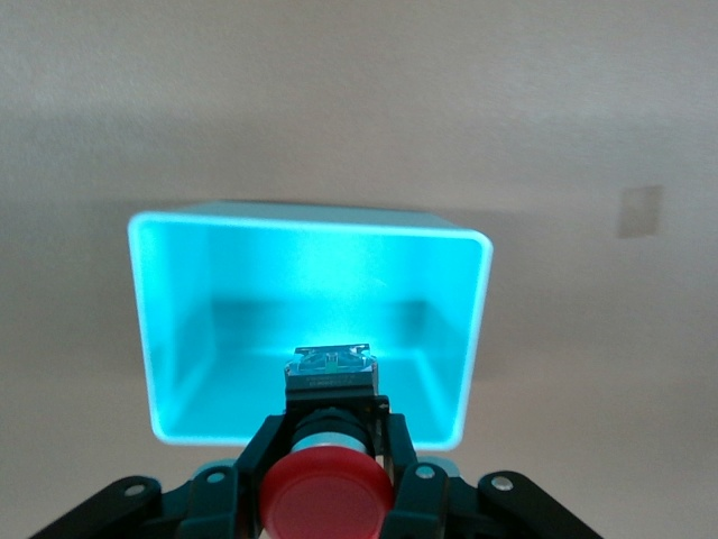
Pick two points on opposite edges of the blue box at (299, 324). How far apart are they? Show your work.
Real span ≈ 14.5 cm
Endpoints: (139, 321), (478, 329)
Span in the image = √((478 - 139)² + (329 - 321)²) = 339 px
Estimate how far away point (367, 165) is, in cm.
23.2
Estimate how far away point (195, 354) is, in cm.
23.3
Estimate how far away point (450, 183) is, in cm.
23.7
